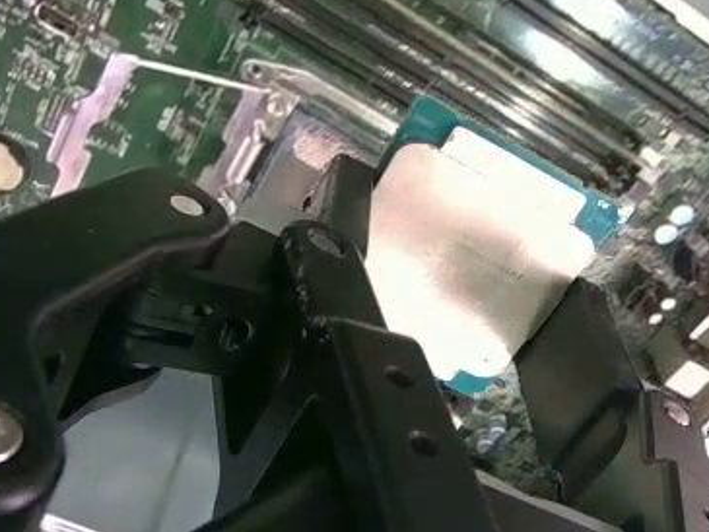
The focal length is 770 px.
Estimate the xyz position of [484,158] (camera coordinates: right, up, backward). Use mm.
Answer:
(23, 19, -134)

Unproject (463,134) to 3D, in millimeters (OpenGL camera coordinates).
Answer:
(19, 23, -132)

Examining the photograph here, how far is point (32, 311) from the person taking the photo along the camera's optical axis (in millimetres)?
77

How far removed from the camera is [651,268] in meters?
0.299

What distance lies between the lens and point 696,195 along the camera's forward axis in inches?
11.16

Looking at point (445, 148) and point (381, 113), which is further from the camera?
point (381, 113)

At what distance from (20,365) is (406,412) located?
0.037 m

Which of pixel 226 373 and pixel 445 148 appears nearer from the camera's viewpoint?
pixel 226 373

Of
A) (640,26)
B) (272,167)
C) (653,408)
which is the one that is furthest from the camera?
(272,167)

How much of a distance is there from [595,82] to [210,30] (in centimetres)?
13.3

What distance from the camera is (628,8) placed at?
9.98 inches

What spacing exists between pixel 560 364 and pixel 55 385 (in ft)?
0.287

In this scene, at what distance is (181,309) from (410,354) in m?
0.032

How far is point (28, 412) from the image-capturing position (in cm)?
6.6

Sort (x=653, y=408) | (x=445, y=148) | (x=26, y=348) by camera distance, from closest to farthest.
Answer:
(x=26, y=348) < (x=653, y=408) < (x=445, y=148)

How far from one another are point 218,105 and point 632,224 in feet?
0.528

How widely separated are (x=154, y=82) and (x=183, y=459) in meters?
0.136

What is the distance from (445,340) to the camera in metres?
0.152

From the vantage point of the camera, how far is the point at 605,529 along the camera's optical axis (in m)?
0.090

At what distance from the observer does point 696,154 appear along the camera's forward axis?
0.905 feet

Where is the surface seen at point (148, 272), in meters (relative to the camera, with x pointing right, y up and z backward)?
(-0.025, -0.001, -0.097)

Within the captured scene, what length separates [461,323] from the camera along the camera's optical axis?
15.0 centimetres

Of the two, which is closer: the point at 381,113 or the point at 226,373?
the point at 226,373
